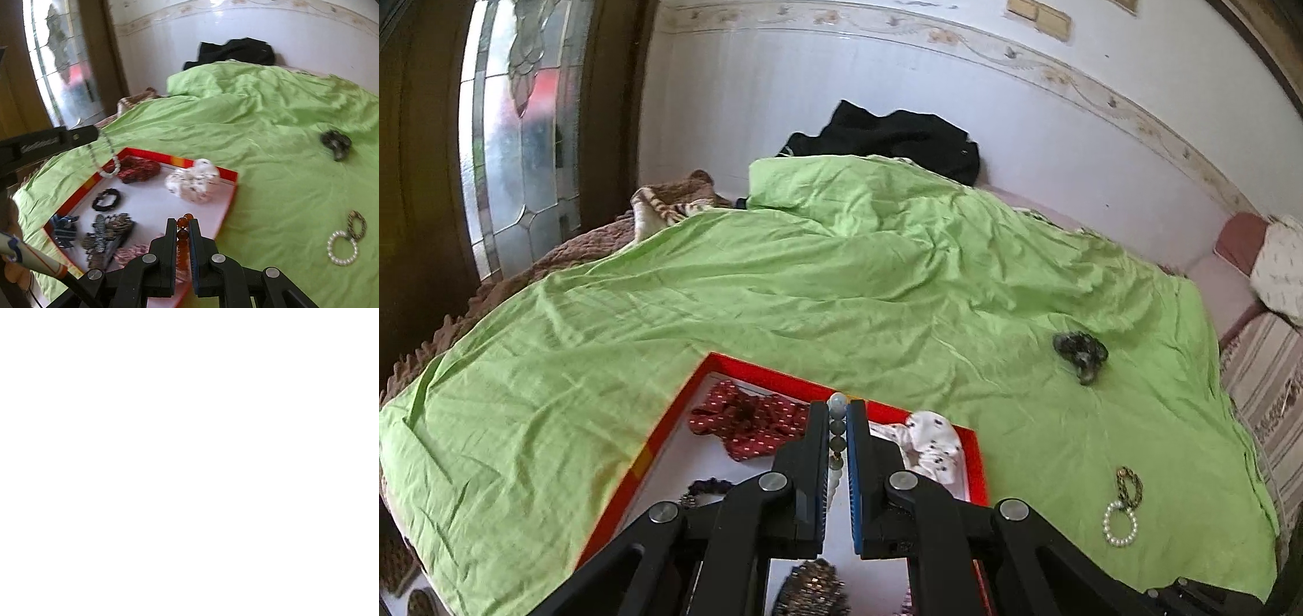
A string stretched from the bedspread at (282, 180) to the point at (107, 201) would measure 34 centimetres.
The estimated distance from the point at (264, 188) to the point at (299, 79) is 43 centimetres.
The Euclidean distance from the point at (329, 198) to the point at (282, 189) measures 11 centimetres.
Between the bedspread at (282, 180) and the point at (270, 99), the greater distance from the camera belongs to the point at (270, 99).
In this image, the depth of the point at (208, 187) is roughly 26 centimetres.
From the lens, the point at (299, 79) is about 47 centimetres away.
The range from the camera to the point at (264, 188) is 30 centimetres.
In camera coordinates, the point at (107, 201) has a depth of 29 centimetres.
